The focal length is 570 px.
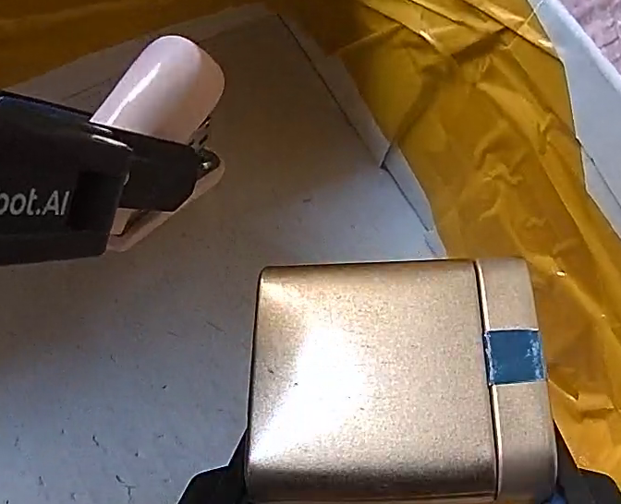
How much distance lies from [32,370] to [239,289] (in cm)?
8.2

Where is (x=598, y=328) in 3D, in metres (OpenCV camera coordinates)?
(0.081, 0.021, 0.144)

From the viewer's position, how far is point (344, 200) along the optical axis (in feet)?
0.723

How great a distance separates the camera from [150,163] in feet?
0.447

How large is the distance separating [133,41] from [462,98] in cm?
13.7

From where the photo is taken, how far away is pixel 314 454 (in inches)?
3.56

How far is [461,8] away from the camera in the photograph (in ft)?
0.464

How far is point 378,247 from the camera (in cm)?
21.6

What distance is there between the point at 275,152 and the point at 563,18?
0.431 ft

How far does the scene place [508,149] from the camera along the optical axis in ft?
0.500

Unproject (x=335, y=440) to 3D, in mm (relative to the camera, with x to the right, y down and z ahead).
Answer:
(4, 31, 91)

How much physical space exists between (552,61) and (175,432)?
0.530 ft

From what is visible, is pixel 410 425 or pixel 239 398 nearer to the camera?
pixel 410 425

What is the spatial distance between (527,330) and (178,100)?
110mm

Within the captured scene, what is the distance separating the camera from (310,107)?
0.232 metres

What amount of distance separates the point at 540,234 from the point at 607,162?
0.038 metres

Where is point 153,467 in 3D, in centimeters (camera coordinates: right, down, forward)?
(-5.5, 7.2, 17.8)

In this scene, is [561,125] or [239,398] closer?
[561,125]

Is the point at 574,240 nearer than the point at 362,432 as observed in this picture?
No

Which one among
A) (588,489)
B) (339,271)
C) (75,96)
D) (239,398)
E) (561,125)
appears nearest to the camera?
(588,489)

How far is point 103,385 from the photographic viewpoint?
7.30 inches

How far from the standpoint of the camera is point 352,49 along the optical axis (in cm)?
20.2

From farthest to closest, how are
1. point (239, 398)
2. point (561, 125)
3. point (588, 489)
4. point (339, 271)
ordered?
point (239, 398)
point (561, 125)
point (339, 271)
point (588, 489)
